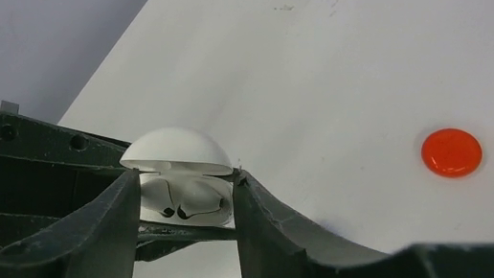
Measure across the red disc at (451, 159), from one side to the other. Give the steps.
Physical size ≈ 4.9 cm
Opposite edges: (451, 127), (451, 177)
Apparent size = 177 - 127 = 50 px
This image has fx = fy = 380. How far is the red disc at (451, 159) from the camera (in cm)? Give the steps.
Depth = focal length * physical size / apparent size = 380 * 4.9 / 50 = 37.2 cm
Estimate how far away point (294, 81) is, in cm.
48.5
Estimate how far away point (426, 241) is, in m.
0.354
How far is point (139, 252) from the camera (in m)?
0.205
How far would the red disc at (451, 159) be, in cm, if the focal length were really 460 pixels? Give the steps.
Depth = focal length * physical size / apparent size = 460 * 4.9 / 50 = 45.1 cm
